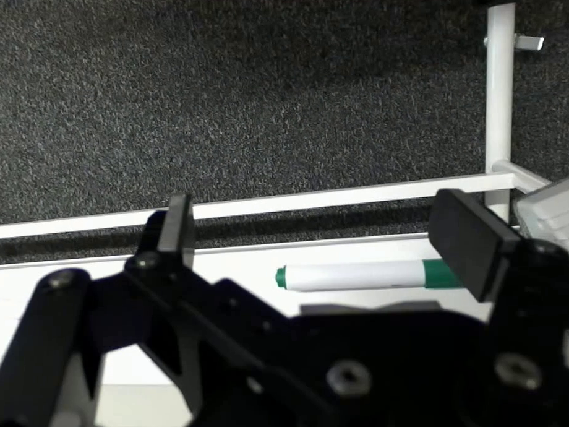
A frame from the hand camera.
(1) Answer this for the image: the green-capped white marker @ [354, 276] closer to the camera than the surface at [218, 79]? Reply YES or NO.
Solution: YES.
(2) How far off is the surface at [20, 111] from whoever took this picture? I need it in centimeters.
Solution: 101.0
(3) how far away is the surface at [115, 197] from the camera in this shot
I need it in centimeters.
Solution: 104.0
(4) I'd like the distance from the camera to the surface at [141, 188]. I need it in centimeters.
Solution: 102.2
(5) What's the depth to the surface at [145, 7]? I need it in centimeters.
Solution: 90.1
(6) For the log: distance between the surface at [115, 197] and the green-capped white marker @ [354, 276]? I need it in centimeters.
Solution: 89.7
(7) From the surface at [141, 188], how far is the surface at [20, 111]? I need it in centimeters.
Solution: 35.9
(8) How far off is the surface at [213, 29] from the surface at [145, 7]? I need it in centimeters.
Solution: 16.2
